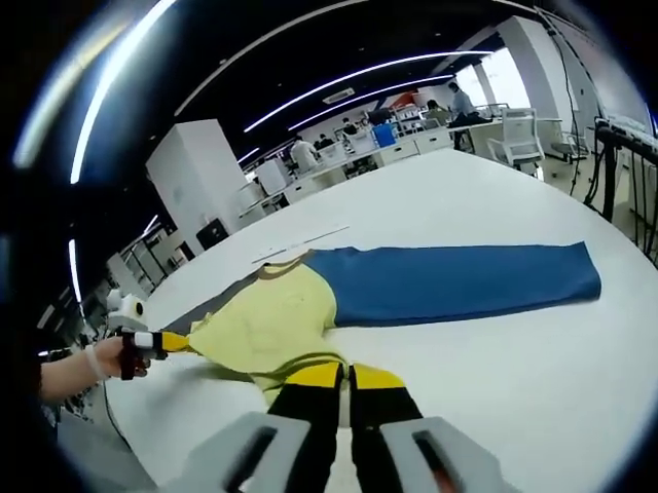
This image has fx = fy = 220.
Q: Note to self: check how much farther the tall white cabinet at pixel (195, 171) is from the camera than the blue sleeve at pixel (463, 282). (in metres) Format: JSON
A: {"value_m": 1.93}
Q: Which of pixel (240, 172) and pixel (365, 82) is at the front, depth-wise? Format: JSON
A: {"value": "pixel (240, 172)"}
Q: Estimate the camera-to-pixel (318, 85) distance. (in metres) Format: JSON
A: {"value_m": 3.35}
